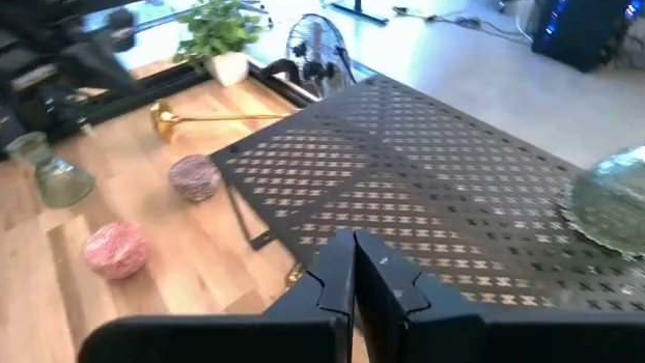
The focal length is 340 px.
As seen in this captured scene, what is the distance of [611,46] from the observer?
2.199 metres

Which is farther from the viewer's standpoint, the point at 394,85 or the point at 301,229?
the point at 394,85

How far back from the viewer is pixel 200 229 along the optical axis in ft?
1.374

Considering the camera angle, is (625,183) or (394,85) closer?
(625,183)

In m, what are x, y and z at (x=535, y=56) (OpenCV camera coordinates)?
(1.573, -0.923, 2.446)

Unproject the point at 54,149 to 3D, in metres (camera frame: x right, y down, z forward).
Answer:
(-0.449, -0.053, 0.562)

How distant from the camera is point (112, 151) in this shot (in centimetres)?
54.7

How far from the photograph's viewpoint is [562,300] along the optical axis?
19.2 centimetres

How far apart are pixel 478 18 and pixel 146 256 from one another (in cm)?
341.9

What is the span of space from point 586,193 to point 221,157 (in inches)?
11.05

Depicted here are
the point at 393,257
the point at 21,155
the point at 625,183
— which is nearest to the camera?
the point at 393,257

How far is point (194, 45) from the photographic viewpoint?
587 millimetres

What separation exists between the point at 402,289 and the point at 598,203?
21.3 cm

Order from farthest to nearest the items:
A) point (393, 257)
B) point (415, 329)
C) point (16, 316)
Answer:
point (16, 316), point (393, 257), point (415, 329)

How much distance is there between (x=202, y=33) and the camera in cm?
57.9

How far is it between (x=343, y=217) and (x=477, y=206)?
0.099 meters

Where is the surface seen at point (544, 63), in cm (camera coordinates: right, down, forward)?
(159.1, -84.2, 236.8)

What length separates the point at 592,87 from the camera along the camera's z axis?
212.3 centimetres

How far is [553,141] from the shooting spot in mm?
1792

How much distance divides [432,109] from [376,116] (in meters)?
0.056

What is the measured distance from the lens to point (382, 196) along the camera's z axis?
10.15 inches

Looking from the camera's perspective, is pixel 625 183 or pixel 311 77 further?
pixel 311 77

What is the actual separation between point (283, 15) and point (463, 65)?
1.761 meters
